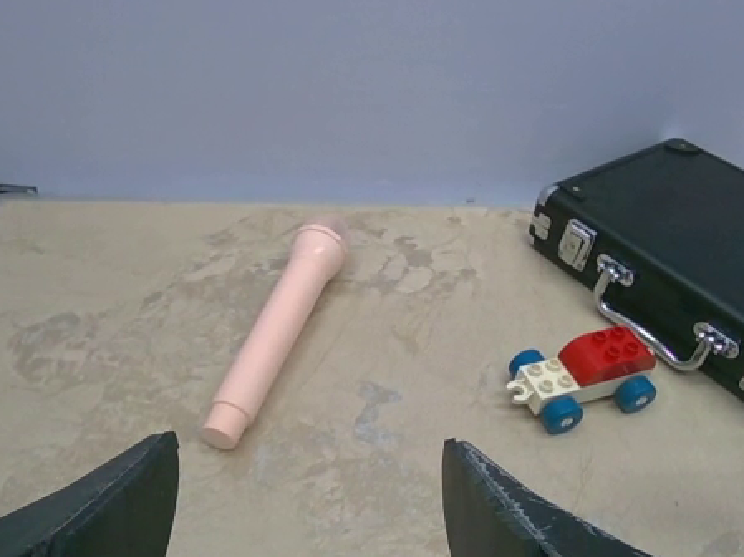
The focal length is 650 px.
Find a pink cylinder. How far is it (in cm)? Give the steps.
Pixel: (318, 252)
Edges: (255, 323), (294, 342)
Span in pixels = √((294 − 255)² + (342 − 323)²) = 43 px
True span ≈ 3.2 cm
Depth = focal length × true span / span in pixels = 650 × 3.2 / 43 = 48.4 cm
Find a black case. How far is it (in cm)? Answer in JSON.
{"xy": [729, 272], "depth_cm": 49.7}
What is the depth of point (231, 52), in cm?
57.3
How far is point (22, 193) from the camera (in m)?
0.657
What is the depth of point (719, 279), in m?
0.489
